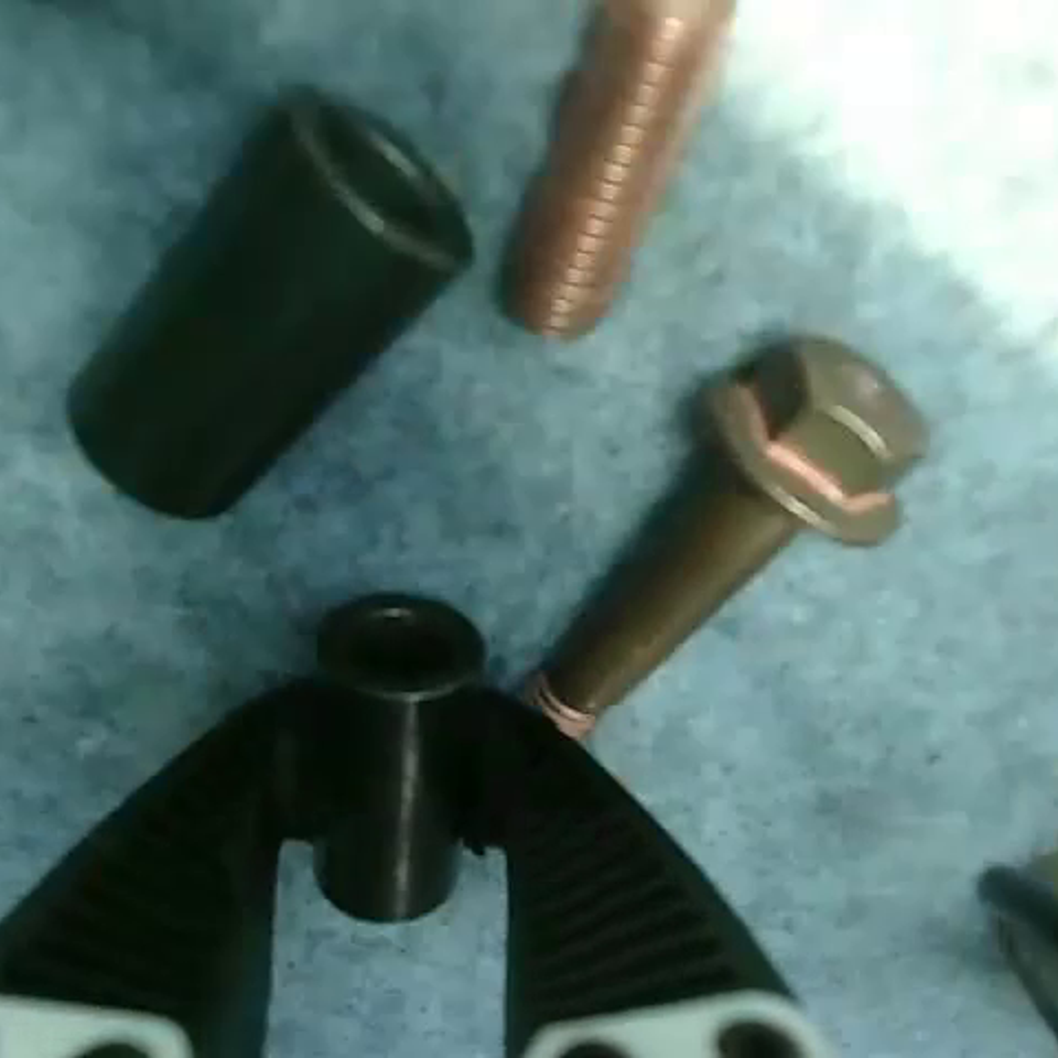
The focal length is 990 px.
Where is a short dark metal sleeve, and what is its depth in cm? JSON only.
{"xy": [327, 241], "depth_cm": 7.1}
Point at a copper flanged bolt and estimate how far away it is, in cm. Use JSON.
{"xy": [818, 428], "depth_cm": 8.5}
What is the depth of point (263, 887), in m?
0.098
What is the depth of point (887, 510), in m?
0.088
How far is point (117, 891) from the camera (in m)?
0.088
